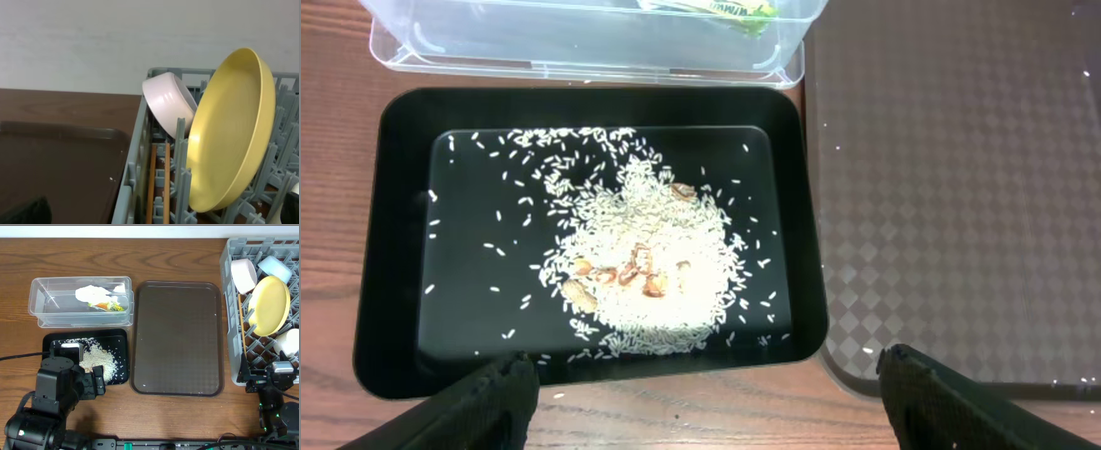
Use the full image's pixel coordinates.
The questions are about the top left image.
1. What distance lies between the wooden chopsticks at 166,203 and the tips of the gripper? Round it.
It measures 20 cm.
